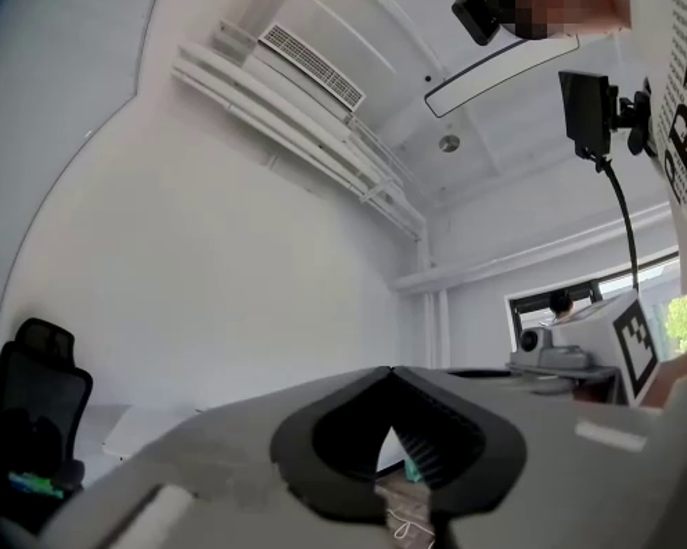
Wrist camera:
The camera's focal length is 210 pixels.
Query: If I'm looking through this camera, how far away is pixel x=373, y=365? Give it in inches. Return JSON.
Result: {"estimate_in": 86}
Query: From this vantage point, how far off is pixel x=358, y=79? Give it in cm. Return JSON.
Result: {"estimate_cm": 158}
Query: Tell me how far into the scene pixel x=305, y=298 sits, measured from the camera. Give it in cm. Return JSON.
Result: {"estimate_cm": 189}
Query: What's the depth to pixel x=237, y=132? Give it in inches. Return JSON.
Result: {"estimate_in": 69}
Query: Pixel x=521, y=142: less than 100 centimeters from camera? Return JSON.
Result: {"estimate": false}
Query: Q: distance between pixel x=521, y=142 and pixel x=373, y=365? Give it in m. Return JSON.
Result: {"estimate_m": 3.21}
